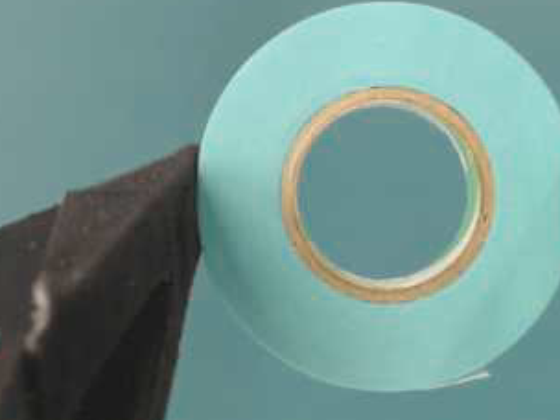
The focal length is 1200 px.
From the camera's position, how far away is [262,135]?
0.544 feet

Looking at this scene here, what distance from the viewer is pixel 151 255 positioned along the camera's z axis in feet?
0.423

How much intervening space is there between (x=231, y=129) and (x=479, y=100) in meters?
0.035

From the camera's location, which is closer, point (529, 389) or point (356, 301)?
point (356, 301)

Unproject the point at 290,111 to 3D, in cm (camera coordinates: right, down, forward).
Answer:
(0.1, -1.4, 16.6)

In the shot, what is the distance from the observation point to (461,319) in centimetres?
16.7

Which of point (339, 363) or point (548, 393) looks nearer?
point (339, 363)

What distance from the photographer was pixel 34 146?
0.336 m

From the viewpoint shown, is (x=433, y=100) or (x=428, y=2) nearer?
(x=433, y=100)

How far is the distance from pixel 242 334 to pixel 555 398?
0.093 metres

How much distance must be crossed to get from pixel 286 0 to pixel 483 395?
128mm

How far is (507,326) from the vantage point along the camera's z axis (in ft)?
0.541

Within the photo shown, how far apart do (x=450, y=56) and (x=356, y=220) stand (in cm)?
18.0

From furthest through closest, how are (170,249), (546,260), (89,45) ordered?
(89,45) > (546,260) > (170,249)

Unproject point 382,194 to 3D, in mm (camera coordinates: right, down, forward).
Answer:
(30, -4, 346)

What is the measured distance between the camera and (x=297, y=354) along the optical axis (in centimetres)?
16.8

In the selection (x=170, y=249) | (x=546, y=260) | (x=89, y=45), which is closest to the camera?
(x=170, y=249)

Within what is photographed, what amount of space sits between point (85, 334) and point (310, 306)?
6.4cm

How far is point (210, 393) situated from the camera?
338 millimetres

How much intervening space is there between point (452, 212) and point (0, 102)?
13.1 cm

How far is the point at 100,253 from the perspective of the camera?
11.1 cm

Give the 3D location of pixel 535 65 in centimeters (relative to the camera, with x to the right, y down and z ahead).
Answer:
(7.6, -4.3, 35.3)

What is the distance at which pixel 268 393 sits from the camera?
33.9 cm
